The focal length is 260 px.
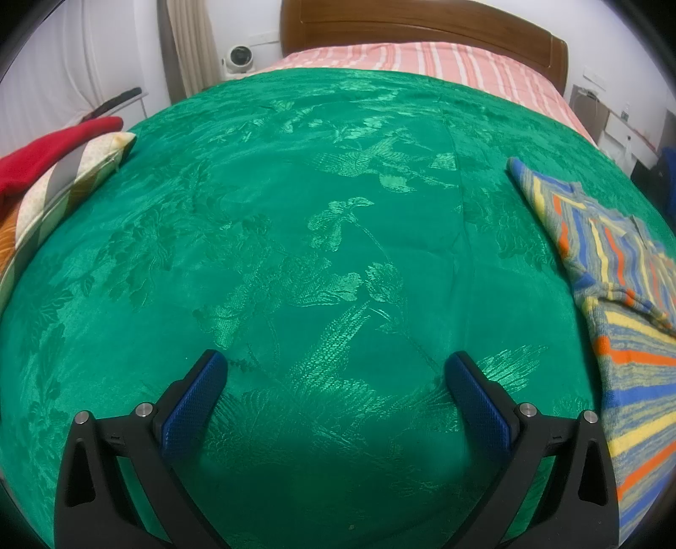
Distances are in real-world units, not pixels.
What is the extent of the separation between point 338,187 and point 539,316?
6.05 inches

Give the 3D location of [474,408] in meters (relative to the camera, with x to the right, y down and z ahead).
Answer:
(0.048, 0.045, 0.074)

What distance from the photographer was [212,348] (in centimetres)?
10.4

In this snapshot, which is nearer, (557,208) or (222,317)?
(222,317)

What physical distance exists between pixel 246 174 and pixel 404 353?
18.0 centimetres

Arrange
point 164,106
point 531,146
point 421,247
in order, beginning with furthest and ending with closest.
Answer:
point 164,106
point 531,146
point 421,247

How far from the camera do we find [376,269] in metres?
0.131

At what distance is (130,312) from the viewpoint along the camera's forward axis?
114 mm

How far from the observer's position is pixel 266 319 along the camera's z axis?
11.4 cm

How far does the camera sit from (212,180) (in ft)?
0.631

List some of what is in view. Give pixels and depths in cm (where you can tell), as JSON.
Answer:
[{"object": "patterned pillow", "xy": [64, 186]}, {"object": "green bedspread", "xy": [296, 262], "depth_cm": 13.4}, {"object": "red cloth", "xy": [47, 152]}, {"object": "striped garment", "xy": [621, 296]}]

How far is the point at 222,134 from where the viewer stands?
0.262 metres

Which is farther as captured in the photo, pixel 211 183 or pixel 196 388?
pixel 211 183

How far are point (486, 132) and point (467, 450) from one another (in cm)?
38.7

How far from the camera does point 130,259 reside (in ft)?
0.456

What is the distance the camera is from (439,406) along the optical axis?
0.088 meters

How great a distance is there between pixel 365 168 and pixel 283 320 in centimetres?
14.1

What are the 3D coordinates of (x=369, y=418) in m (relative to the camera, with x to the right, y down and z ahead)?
(0.012, 0.052, 0.087)
